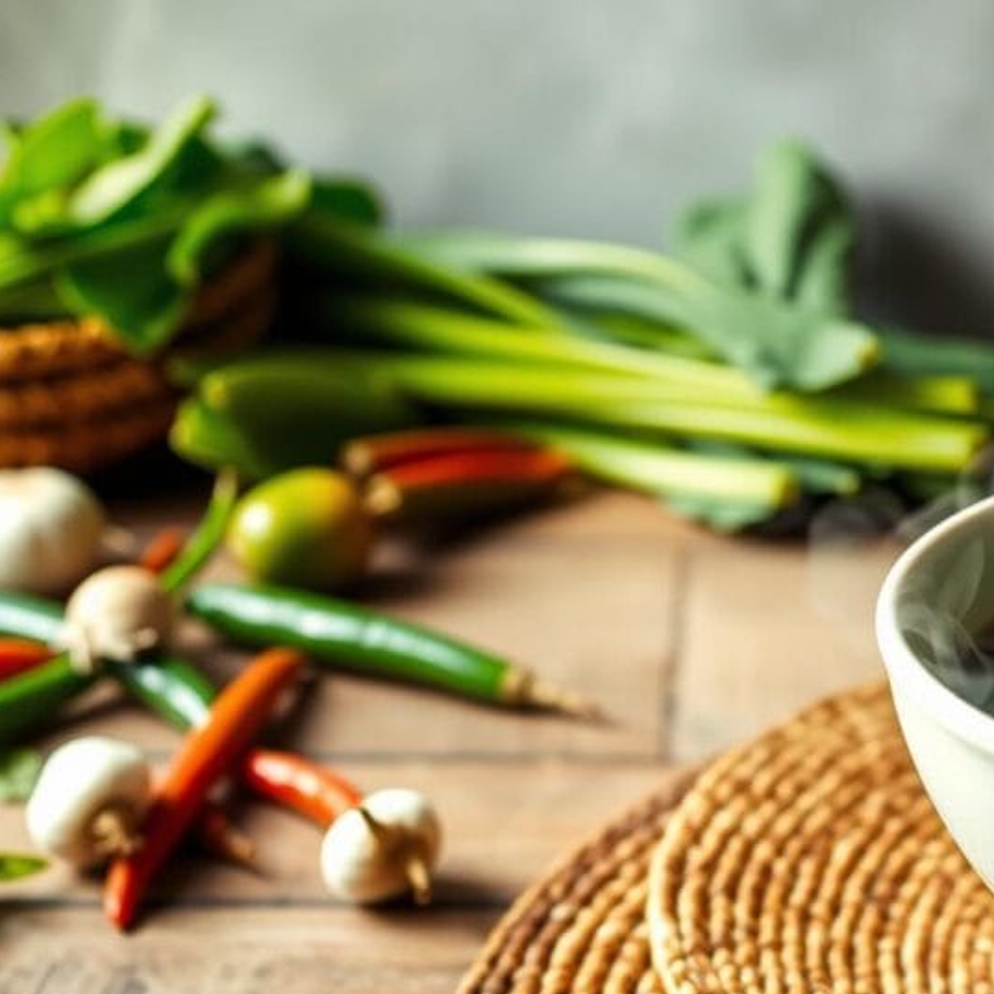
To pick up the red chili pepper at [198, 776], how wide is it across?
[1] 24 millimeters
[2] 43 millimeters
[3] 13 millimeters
3
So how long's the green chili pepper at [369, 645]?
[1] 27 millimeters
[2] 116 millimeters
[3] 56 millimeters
2
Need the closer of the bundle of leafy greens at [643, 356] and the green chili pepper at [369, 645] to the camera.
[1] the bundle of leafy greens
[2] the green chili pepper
2
